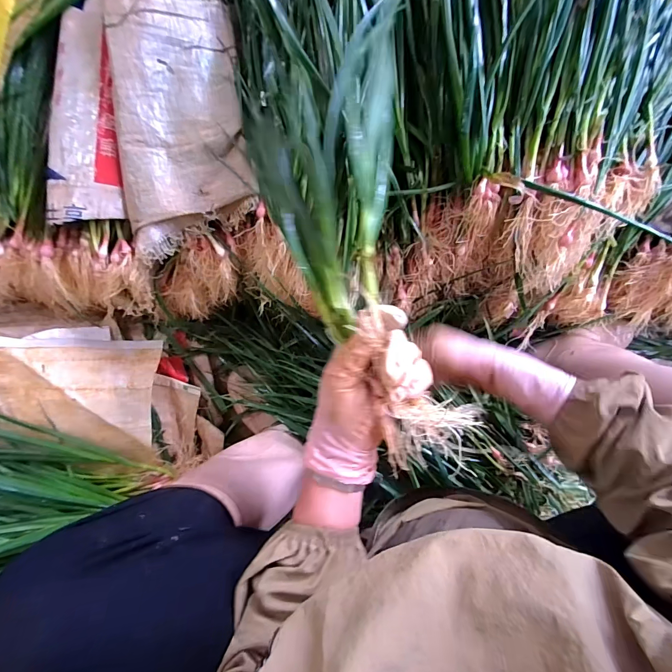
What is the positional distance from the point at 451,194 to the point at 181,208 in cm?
37.3

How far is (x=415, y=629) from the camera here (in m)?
0.195

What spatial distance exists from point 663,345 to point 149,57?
3.253ft

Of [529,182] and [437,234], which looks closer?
[529,182]

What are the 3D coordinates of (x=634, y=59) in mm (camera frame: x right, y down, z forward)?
(370, -340, 454)

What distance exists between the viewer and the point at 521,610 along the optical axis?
19.2 cm

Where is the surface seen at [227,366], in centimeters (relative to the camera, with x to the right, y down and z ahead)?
(-20.6, 6.0, 70.3)

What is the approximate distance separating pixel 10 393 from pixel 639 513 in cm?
83.9

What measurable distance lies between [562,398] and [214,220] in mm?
489

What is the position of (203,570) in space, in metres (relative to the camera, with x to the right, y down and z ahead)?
(-0.114, 0.203, 0.313)

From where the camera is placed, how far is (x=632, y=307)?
625 millimetres

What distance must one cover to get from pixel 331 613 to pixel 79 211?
0.566 metres

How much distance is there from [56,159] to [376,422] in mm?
553

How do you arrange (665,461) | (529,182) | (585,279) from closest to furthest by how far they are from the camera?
(665,461) < (529,182) < (585,279)

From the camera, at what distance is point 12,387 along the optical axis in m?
0.603

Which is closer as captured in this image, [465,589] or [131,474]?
[465,589]

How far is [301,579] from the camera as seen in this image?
0.973 feet

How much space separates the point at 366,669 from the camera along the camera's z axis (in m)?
0.170

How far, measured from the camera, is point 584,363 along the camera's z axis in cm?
56.0

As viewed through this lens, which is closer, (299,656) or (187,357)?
(299,656)

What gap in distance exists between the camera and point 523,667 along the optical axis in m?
0.175

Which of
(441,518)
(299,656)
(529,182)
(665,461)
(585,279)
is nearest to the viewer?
(299,656)

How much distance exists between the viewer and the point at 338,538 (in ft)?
1.042
